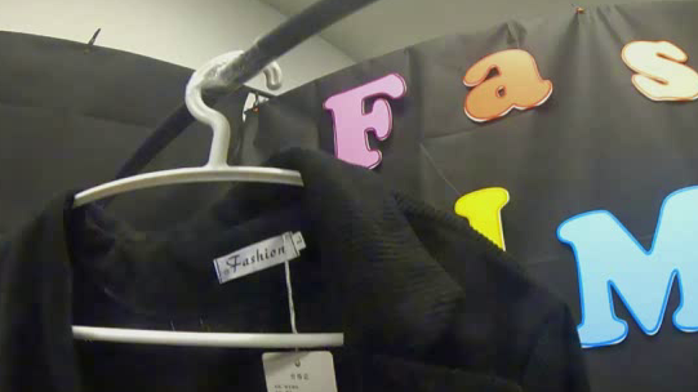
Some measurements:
### Work out how far the point at (314,268) is from the camera's viewpoint.
A) 0.213 m B) 0.126 m C) 0.359 m
A

### Work out how far the point at (422,286) is from the camera's viewpoint.
A) 0.338 m B) 0.155 m
B

### Work out how far the point at (494,276) is from the camera's viewpoint.
A) 0.748 m B) 0.174 m C) 1.552 m D) 0.361 m
B

### Work out how far the point at (90,283) is from the camera's viewpoint.
A) 0.932 m B) 0.101 m C) 0.211 m D) 0.444 m
C

### Work out how far the point at (449,72) is from the camera's viewpoint.
A) 0.524 m B) 0.246 m C) 1.115 m D) 0.116 m
C

### Work out how far the point at (278,5) is from the camera's viewpoint.
A) 2.334 m B) 3.893 m
A

### How far does the point at (183,292) lie from the point of view of this shot?
A) 0.456 m B) 0.219 m C) 0.105 m
B

